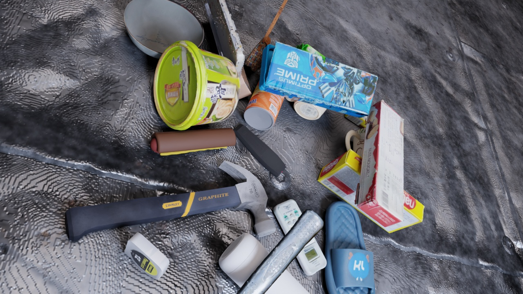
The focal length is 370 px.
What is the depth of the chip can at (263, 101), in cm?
78.8
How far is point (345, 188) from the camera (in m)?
0.736
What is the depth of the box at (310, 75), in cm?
74.5
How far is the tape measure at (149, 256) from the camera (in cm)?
51.1
